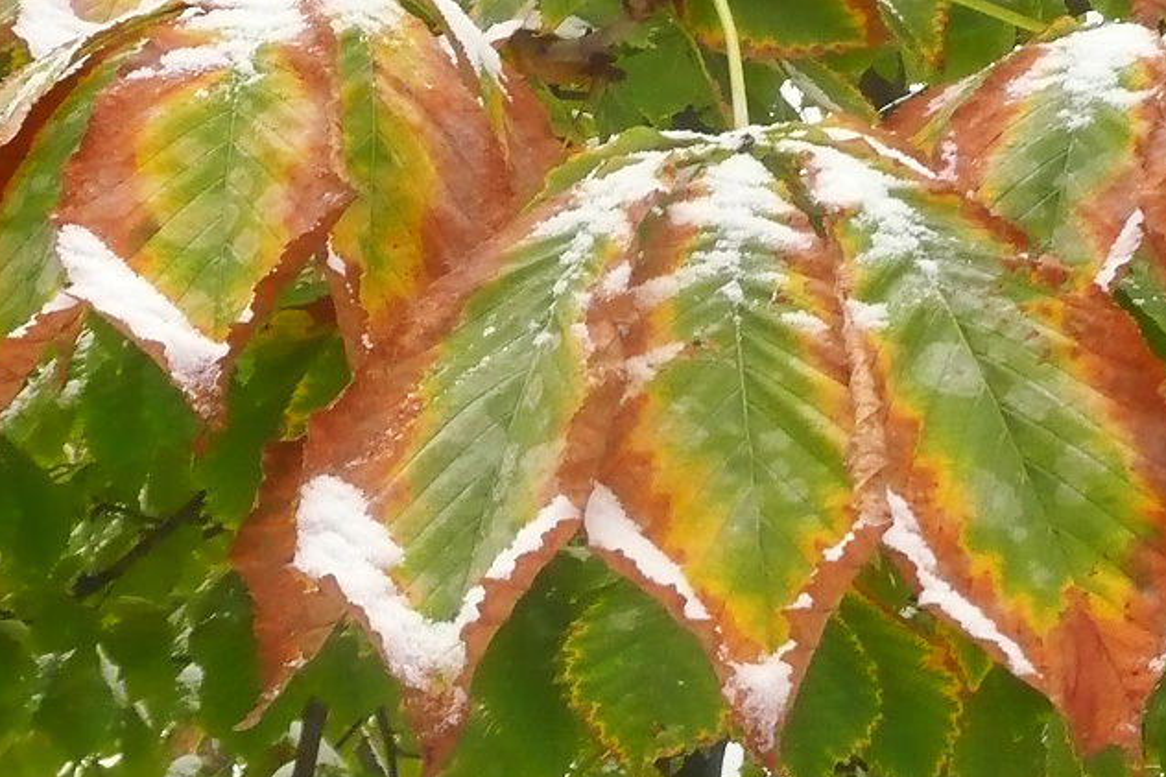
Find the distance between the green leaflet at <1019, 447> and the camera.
approx. 0.425 meters

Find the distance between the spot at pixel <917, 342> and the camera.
approx. 0.439 meters

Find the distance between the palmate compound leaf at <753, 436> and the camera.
approx. 0.424 meters

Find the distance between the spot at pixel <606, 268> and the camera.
approx. 0.454 meters

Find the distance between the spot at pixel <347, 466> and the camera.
approx. 0.431 meters

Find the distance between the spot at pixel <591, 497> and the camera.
approx. 0.418 meters

